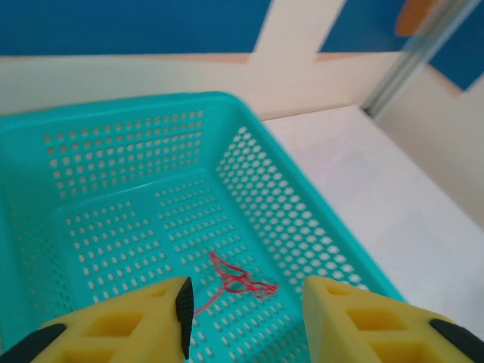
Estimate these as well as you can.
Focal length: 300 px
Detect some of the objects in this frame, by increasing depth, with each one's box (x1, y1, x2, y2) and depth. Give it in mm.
red string: [194, 253, 278, 315]; 325 mm
teal plastic basket: [0, 92, 400, 362]; 332 mm

